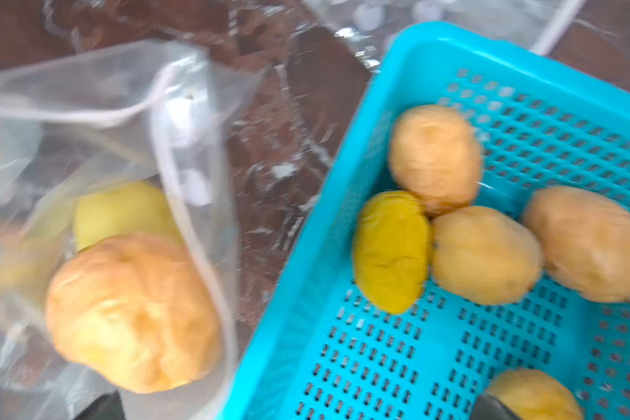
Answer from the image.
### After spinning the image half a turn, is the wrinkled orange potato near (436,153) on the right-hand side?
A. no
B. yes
A

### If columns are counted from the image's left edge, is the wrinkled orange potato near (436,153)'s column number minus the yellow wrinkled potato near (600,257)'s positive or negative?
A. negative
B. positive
A

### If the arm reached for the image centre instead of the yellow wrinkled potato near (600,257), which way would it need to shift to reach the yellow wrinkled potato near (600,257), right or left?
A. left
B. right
B

